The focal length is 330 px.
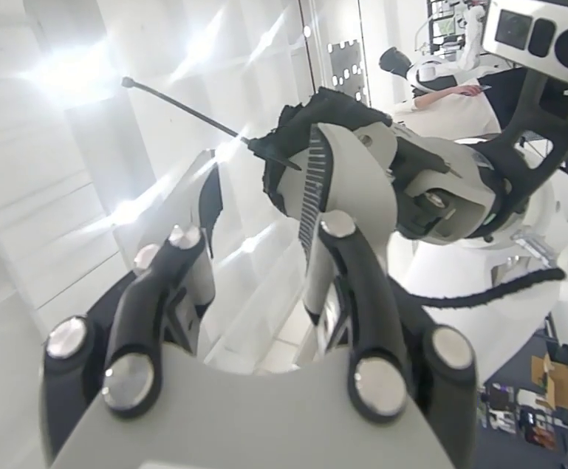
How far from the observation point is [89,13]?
3.54 meters

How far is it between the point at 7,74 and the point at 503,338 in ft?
16.10

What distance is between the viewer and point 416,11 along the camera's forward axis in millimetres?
5547

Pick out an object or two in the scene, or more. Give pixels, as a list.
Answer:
- strap [183, 108]

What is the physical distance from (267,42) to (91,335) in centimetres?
655.7

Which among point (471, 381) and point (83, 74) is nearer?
point (471, 381)

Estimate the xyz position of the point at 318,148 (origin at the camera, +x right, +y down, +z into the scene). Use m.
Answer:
(0.011, -0.029, 0.106)

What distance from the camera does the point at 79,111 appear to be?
379.9 cm

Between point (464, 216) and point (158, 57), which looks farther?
point (158, 57)

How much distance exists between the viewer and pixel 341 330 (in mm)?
81

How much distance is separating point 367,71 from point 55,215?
6154 millimetres

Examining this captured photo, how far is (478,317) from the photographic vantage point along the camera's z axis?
304mm

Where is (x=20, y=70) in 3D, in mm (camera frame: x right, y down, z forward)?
(-3167, -1926, 3331)

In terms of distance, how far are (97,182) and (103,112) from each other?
0.97m

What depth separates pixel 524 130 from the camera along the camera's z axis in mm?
194

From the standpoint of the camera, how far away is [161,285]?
8.0 cm

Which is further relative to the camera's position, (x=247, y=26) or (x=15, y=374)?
(x=247, y=26)

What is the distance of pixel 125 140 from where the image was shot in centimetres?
428.3
